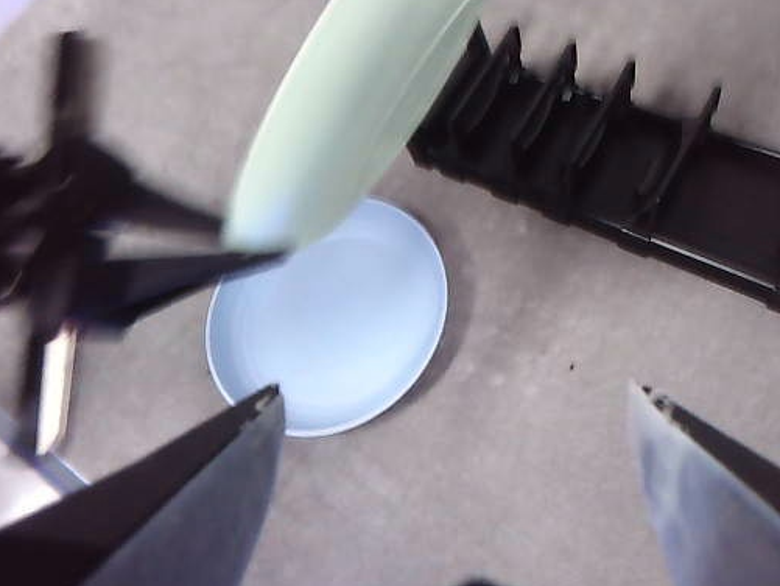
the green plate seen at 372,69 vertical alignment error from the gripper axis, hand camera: up 43 mm
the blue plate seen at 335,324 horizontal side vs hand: left
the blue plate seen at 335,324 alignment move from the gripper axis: left 108 mm / down 176 mm
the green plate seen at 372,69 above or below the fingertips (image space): above
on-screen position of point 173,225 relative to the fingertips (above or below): above
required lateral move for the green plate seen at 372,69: left
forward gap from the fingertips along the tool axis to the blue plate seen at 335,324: 397 mm
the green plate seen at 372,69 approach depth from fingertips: 196 mm
